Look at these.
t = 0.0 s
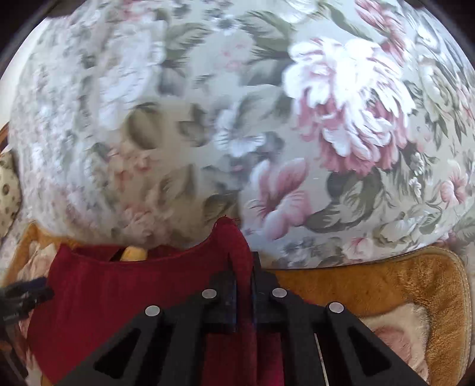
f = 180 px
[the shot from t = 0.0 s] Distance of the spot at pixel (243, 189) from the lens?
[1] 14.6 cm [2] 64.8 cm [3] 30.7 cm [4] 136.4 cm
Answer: 1
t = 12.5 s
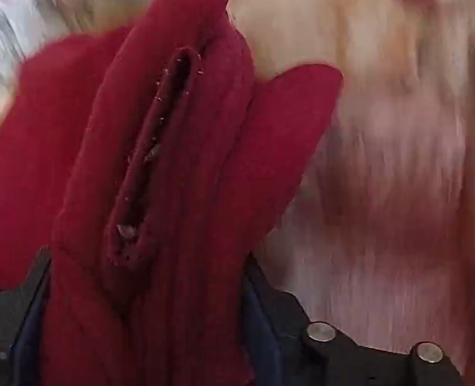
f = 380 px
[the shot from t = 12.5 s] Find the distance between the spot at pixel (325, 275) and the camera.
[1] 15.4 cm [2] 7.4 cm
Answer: 1
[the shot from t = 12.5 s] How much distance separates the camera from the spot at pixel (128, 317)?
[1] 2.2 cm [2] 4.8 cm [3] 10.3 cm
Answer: 3
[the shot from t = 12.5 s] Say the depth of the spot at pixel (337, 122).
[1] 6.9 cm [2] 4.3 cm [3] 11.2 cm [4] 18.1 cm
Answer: 4
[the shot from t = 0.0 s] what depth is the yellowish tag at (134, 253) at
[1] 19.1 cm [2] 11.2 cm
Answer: 1
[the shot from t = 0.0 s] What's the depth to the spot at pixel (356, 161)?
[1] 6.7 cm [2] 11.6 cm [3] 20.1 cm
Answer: 2
